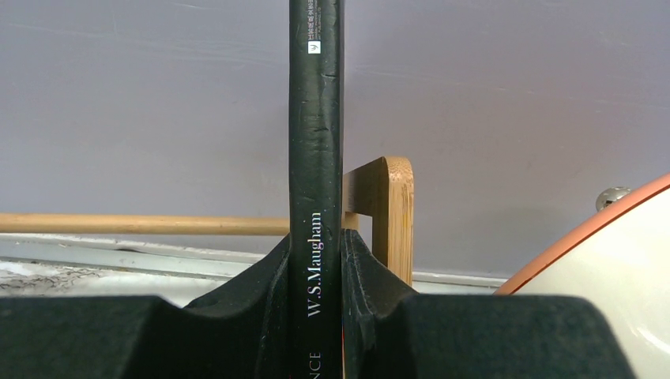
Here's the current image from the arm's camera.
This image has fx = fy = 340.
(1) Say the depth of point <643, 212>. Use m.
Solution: Depth: 0.148 m.
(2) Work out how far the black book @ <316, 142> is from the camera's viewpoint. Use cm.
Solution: 11.0 cm, roughly.
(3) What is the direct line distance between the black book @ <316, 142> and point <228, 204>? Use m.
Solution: That's roughly 0.258 m.
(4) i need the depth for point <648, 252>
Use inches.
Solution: Looks like 5.5 in.
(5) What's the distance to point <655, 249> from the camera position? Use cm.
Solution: The depth is 14.0 cm.
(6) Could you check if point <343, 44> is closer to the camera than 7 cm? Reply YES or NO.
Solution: NO.
